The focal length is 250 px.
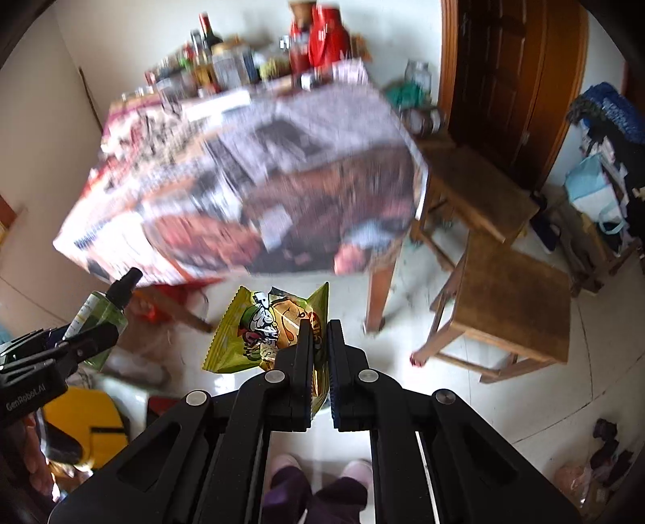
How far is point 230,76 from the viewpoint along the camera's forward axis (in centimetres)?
49.0

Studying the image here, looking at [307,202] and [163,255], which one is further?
[163,255]

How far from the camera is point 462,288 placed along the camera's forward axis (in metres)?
0.451

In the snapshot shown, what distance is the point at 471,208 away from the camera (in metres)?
0.554

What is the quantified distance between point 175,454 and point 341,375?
5.7 cm

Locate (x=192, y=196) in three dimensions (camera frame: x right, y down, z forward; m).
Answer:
(-0.159, -0.091, 0.286)

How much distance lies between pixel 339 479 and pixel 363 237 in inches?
30.35

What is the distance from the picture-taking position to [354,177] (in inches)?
9.96

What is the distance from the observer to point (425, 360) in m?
0.774

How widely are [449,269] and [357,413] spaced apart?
87.6 cm

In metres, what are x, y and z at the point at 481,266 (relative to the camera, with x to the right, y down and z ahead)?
(0.373, -0.001, 0.468)

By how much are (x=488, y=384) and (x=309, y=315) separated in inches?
37.57

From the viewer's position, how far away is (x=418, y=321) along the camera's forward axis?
0.870m

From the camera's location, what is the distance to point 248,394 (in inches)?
2.58

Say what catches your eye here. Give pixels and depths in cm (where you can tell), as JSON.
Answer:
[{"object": "dark door", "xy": [503, 81]}, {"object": "bottle", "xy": [100, 315]}, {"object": "yellow-green snack bag", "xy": [262, 330], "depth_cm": 13.6}]

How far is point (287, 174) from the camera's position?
0.889 ft

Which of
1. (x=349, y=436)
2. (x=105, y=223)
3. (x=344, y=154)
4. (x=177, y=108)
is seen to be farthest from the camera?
(x=349, y=436)

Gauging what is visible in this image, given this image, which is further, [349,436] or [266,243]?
[349,436]
